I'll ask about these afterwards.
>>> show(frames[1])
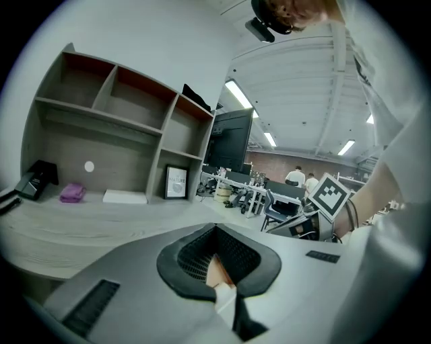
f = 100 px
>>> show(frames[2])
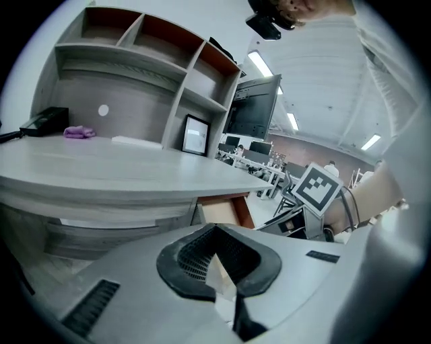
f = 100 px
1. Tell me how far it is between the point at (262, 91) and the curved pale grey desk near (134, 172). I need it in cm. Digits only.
117
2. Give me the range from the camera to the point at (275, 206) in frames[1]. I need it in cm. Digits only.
206
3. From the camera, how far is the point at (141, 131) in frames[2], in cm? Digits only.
39
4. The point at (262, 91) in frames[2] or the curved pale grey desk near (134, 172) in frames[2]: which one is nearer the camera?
curved pale grey desk near (134, 172) in frames[2]
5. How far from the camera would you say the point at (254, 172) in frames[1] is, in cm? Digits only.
250
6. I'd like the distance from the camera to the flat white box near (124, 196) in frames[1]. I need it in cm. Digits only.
36
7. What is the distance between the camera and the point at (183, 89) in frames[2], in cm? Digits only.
34
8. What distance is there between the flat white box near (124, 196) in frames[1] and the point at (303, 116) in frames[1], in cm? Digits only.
358
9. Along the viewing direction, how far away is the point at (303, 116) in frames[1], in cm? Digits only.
204
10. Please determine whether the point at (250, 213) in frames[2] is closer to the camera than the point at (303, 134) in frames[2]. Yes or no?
yes
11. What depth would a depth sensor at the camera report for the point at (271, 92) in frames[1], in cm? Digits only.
169
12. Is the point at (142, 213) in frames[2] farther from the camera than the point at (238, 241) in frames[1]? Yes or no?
yes
